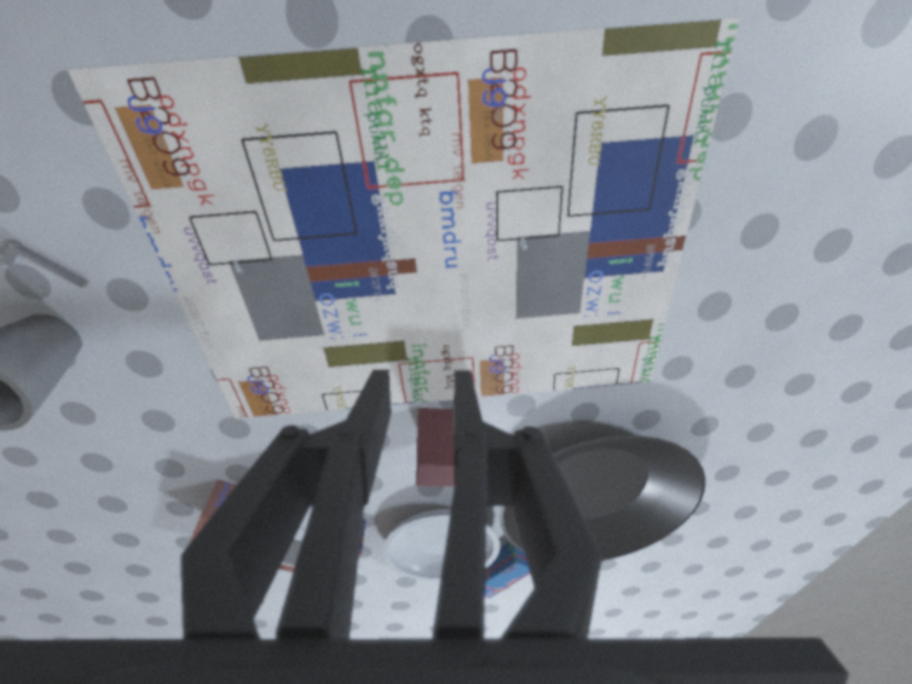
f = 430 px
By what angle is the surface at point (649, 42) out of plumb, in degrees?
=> 90
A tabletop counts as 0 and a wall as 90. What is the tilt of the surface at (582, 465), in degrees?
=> 0
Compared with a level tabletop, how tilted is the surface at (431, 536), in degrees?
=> 0
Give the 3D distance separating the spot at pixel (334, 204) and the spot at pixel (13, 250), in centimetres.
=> 17
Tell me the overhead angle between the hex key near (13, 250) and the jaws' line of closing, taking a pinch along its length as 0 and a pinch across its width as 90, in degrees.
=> 41
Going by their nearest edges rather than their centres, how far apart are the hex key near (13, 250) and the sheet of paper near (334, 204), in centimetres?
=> 4
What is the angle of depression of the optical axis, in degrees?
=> 56
